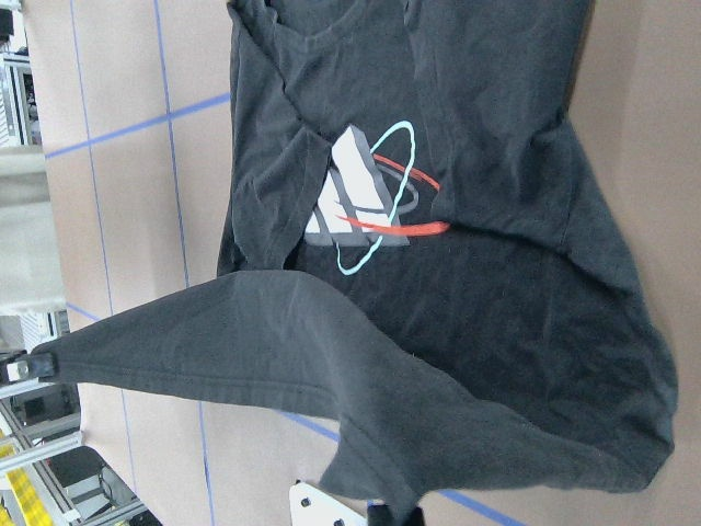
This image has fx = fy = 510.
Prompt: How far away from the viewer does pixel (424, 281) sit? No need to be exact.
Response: 43 cm

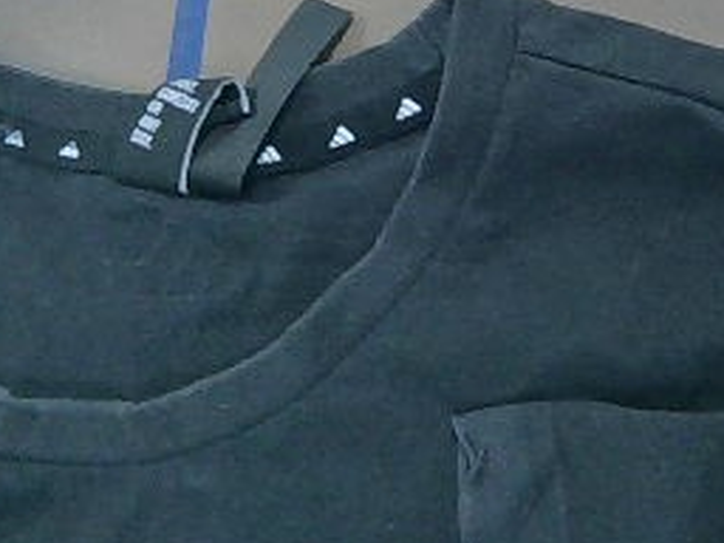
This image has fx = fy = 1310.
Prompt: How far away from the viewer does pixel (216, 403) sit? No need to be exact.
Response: 32 cm

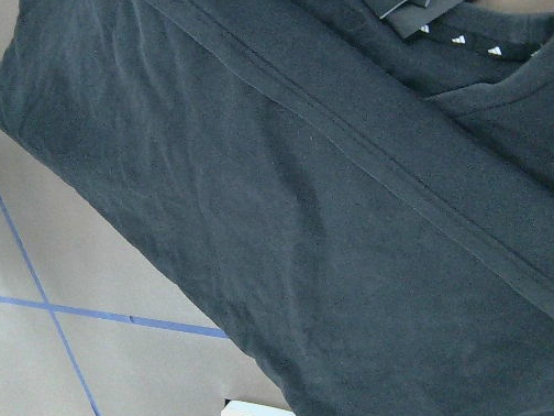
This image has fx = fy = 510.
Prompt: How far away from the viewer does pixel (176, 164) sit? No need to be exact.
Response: 41 cm

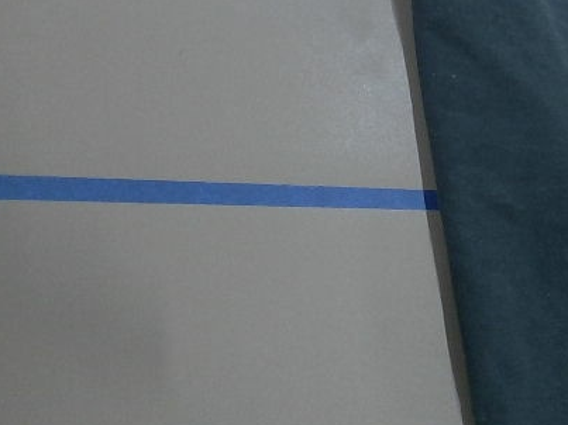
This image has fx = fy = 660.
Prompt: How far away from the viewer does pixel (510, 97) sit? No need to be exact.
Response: 31 cm

